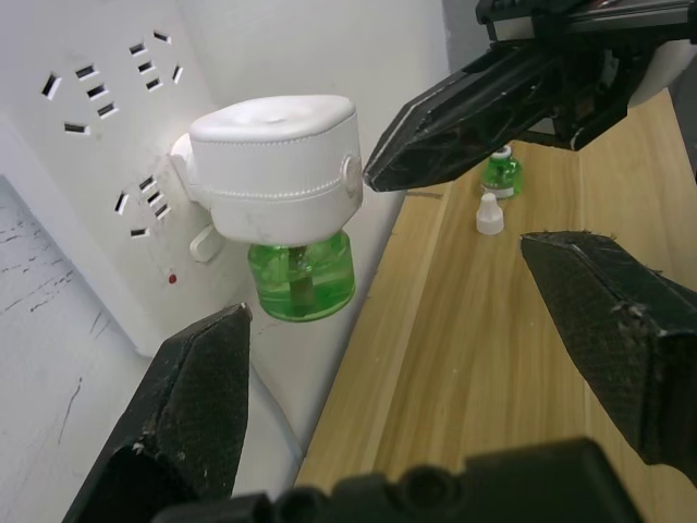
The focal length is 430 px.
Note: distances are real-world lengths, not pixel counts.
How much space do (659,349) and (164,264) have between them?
143mm

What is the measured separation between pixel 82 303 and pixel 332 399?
7.62 inches

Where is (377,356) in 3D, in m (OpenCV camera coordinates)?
(0.021, 0.069, 0.319)

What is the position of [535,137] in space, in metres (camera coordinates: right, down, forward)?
(0.069, -0.047, 0.158)

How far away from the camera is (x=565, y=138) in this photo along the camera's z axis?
0.508 feet

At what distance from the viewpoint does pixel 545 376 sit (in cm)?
27.9

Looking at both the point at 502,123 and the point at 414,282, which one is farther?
the point at 414,282

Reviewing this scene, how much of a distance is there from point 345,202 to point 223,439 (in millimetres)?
81

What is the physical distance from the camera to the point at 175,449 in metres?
0.067

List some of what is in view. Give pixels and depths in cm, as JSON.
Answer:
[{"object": "small white cap", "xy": [490, 214], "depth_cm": 36.7}, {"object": "green liquid bottle", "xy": [302, 278], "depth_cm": 15.6}]

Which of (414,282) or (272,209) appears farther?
(414,282)

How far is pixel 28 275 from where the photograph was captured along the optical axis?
0.134 meters

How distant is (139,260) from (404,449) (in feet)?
0.659

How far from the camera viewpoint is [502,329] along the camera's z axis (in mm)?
310

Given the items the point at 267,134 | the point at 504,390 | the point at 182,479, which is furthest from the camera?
the point at 504,390

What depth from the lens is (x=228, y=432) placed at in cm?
8.3

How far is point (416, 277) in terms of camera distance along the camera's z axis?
36.5cm

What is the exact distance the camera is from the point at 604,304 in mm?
73
